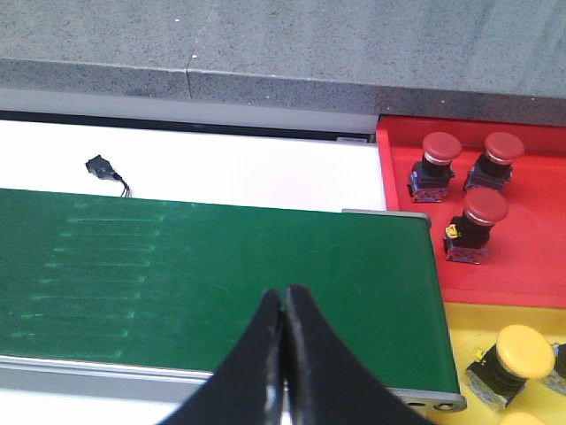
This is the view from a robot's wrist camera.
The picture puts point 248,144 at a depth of 21.5 inches.
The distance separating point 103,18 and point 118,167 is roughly 7.6 inches.
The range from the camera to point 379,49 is 20.5 inches.
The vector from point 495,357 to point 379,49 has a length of 14.1 inches.
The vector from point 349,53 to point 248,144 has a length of 6.4 inches.
